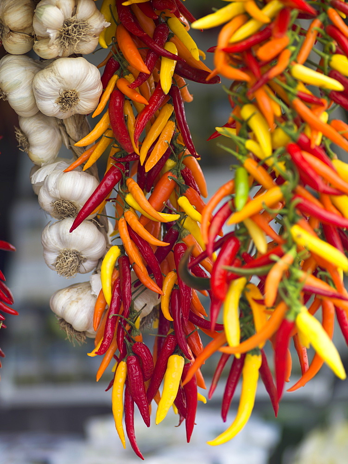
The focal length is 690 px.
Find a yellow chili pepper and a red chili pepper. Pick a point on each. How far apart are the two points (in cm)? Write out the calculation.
Yellow chili pepper: pixel (244, 399), depth ≈ 50.2 cm
Red chili pepper: pixel (182, 285), depth ≈ 59.7 cm
Difference across the image ≈ 8.8 cm
Depth difference = 59.7 - 50.2 = 9.5 cm
Distance = sqrt(difference across the image^2 + depth difference^2) = sqrt(8.8^2 + 9.5^2) = 12.9 cm
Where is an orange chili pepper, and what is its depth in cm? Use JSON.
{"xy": [129, 49], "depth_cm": 58.9}
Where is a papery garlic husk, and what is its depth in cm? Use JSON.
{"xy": [67, 87], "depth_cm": 58.5}
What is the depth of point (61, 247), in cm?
64.3
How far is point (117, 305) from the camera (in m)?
0.614
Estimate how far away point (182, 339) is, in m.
0.601
